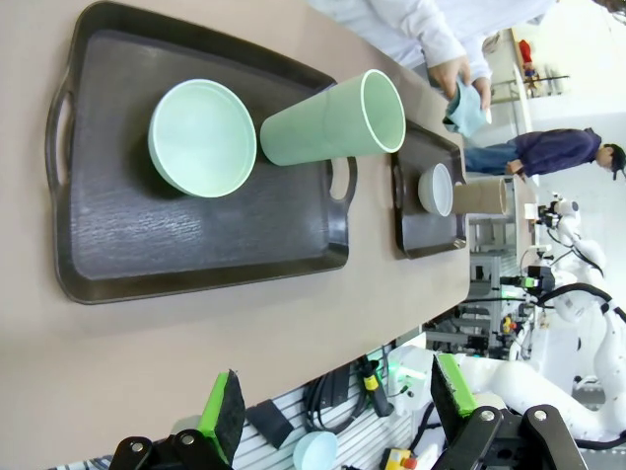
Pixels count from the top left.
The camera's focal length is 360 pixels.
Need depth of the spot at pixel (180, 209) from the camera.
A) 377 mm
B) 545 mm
A)
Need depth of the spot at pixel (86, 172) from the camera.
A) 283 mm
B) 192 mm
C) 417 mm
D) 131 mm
A)
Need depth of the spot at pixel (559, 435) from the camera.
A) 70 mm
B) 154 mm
A)
